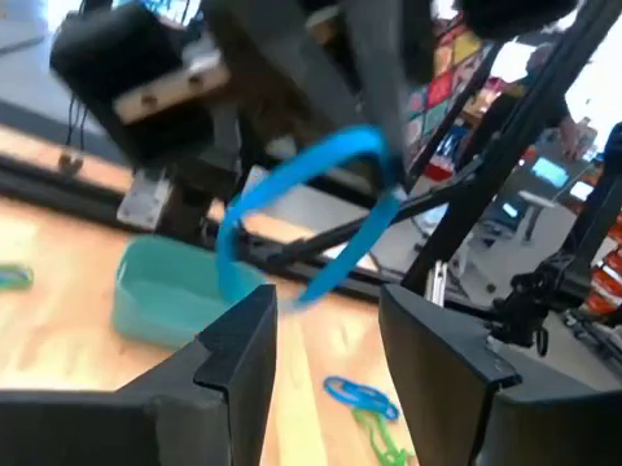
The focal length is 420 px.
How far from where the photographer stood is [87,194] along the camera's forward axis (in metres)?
0.546

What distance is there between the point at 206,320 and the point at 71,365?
147 millimetres

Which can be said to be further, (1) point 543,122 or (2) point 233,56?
(1) point 543,122

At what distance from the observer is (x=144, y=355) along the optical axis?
15.34 inches

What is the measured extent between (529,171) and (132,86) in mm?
3427

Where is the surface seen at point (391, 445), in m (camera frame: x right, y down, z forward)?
(0.082, 0.219, 0.431)

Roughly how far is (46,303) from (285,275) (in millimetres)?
308

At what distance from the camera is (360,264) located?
2.440ft

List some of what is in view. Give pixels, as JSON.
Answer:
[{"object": "blue rubber band", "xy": [312, 209]}]

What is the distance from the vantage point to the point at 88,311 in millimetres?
402

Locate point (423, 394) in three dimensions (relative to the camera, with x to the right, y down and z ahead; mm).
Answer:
(22, 32, 83)

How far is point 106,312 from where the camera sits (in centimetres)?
41.1

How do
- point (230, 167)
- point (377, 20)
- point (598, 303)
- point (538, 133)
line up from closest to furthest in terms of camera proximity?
point (377, 20) < point (230, 167) < point (538, 133) < point (598, 303)

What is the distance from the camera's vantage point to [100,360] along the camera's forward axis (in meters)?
0.363

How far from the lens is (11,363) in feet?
1.063

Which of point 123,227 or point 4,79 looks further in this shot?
point 4,79

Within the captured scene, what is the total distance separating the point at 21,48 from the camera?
3.087 m

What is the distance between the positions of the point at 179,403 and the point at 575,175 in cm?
350.0
